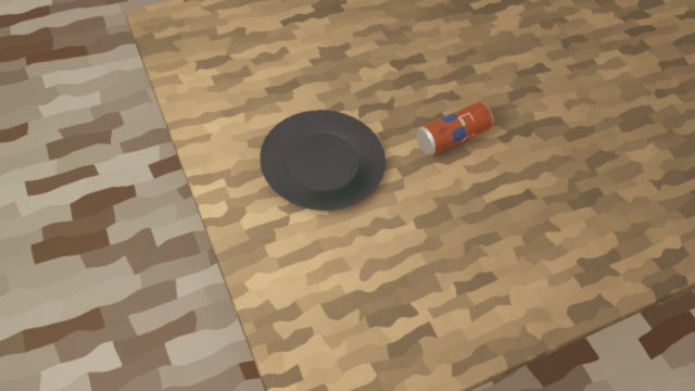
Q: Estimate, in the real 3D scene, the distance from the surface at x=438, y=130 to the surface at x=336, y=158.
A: 0.180 metres
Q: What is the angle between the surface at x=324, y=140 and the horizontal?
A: 0°
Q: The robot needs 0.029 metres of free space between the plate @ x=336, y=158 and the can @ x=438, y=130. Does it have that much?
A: yes
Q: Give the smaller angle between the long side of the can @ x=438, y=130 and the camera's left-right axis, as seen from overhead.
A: 31°
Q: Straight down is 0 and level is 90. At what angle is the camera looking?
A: 34°
